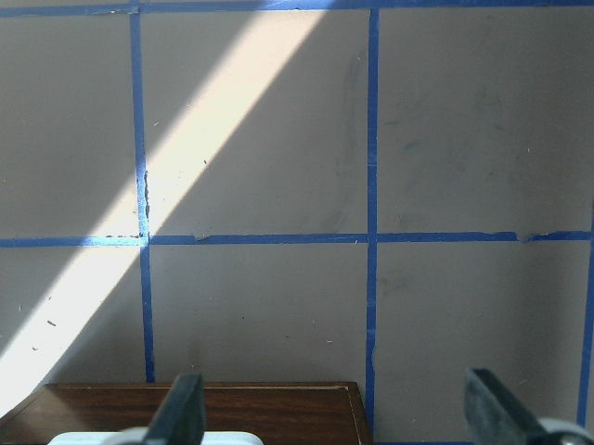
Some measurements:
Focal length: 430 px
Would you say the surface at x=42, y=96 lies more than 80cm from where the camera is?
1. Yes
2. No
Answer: 2. No
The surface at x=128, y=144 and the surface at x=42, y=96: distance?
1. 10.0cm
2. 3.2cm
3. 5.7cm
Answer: 1. 10.0cm
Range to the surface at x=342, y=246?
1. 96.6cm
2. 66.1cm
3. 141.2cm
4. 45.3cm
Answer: 4. 45.3cm
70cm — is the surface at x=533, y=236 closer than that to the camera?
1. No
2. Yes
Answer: 2. Yes
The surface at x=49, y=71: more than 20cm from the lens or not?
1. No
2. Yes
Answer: 2. Yes
